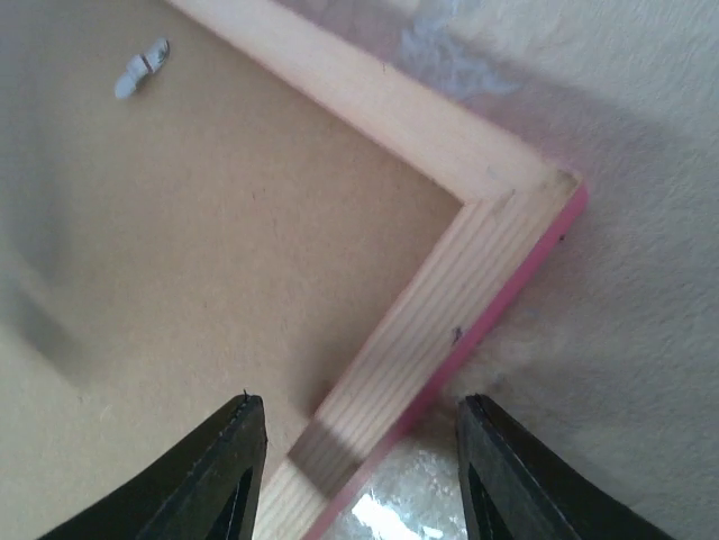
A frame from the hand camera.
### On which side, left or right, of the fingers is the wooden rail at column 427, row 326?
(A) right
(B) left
A

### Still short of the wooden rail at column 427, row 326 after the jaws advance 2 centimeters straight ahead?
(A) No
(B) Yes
A

